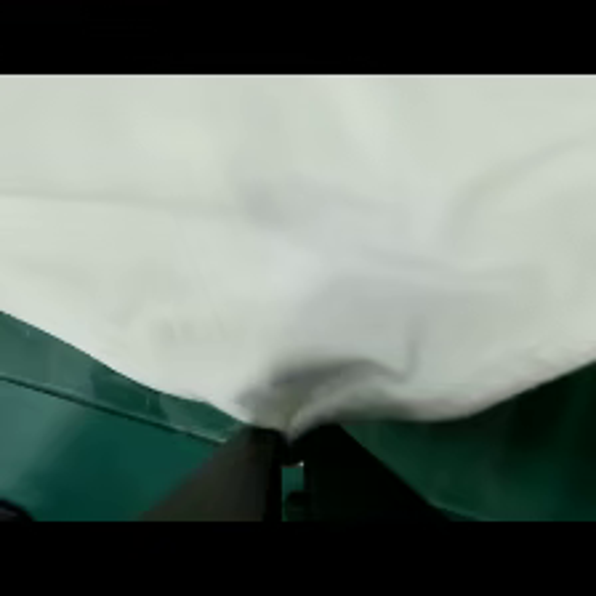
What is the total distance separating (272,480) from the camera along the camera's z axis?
4.92 inches

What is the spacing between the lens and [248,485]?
4.61 inches

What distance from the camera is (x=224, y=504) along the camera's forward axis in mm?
109

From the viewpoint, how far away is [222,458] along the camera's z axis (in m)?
0.13

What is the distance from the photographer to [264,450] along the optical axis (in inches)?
5.28

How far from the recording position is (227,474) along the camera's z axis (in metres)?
0.12

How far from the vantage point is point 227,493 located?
0.11m

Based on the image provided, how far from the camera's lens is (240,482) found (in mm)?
118

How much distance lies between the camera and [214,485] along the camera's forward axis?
117mm
